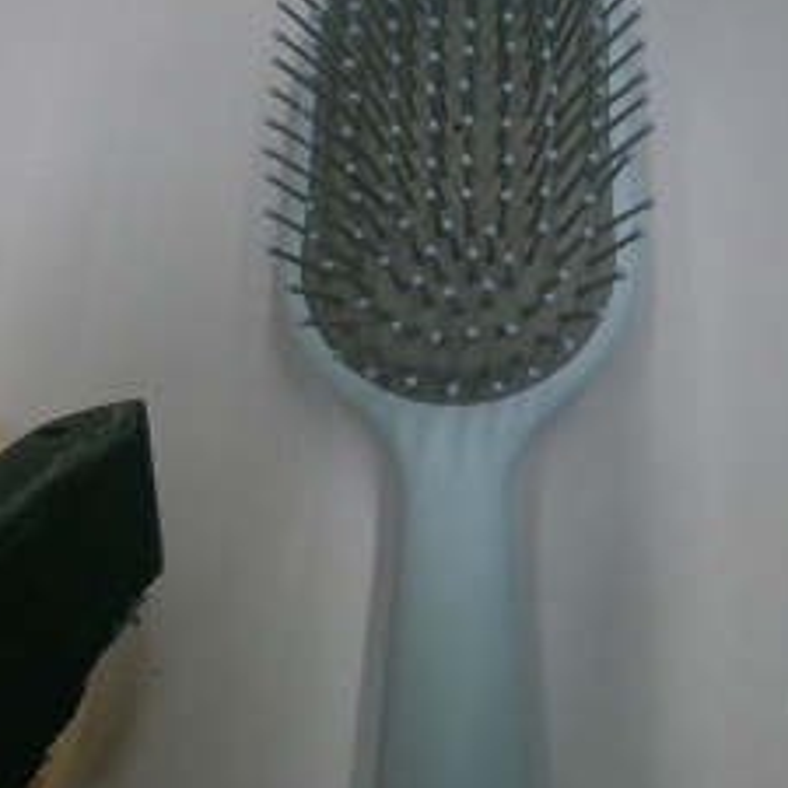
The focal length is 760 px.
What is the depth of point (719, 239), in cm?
16.6
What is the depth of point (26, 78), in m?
0.19
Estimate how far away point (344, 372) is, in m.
0.14
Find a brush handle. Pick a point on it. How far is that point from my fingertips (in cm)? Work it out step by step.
Where the fingertips would meet: pixel (523, 428), depth ≈ 11.4 cm
Brush handle: pixel (450, 754), depth ≈ 12.5 cm
Forward = object depth - fingertip depth = 12.5 - 11.4 = 1.1 cm
Right of the fingertips ≈ -1.1 cm
Down from the fingertips ≈ 5.5 cm
Distance = sqrt(forward^2 + right^2 + down^2) = sqrt(1.1^2 + (-1.1)^2 + 5.5^2) = 5.7 cm
